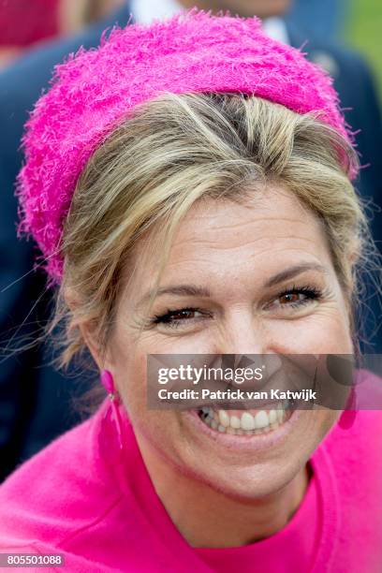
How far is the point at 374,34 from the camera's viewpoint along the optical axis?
898cm

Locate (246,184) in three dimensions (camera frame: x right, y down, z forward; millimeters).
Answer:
(117, -213, 1797)

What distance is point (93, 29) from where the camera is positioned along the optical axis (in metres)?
3.32

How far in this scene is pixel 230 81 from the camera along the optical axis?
6.06ft

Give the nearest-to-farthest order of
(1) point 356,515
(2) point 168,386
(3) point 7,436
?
(2) point 168,386, (1) point 356,515, (3) point 7,436

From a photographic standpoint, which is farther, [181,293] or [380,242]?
[380,242]

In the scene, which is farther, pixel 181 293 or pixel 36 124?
pixel 36 124

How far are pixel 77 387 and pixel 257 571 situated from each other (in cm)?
124

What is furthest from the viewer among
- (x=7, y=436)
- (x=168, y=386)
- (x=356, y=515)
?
(x=7, y=436)

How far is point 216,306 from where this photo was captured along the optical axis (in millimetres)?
1736

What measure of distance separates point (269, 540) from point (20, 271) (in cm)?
145

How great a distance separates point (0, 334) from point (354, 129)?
160 cm

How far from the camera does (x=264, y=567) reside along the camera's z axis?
2.00m

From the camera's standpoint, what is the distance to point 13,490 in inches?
81.6

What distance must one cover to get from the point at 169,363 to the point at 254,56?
721 mm

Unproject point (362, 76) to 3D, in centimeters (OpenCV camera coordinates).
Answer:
(75, -92, 376)

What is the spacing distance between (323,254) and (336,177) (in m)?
0.18

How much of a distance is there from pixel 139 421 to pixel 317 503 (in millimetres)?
569

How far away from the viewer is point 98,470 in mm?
2027

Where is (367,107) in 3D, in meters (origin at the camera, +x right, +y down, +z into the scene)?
(0.75, -0.76, 3.64)

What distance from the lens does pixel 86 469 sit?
205 centimetres

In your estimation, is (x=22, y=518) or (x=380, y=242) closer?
(x=22, y=518)

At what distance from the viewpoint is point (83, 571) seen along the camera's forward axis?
183 centimetres
